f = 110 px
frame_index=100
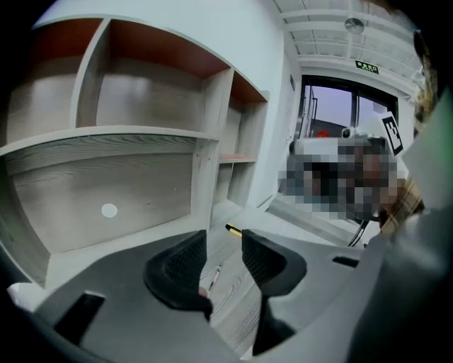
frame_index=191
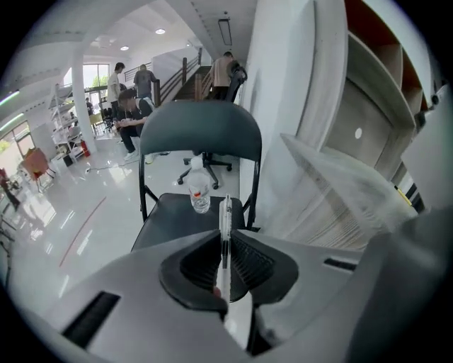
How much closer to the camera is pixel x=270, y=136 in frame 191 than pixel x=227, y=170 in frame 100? 21 centimeters
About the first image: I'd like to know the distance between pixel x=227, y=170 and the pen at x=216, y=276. 45 centimeters
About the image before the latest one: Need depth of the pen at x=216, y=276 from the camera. 23 centimeters
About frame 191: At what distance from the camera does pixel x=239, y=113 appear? 31 centimeters
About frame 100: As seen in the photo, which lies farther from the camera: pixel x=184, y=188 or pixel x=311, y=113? pixel x=311, y=113
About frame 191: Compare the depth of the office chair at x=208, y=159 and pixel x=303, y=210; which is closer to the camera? pixel x=303, y=210
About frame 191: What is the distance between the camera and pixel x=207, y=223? 38 centimeters
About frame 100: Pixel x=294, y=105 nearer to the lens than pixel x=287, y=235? no
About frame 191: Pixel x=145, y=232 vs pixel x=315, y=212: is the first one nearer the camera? no
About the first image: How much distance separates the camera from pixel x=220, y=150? 29 centimeters
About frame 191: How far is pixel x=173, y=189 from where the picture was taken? 106 centimeters
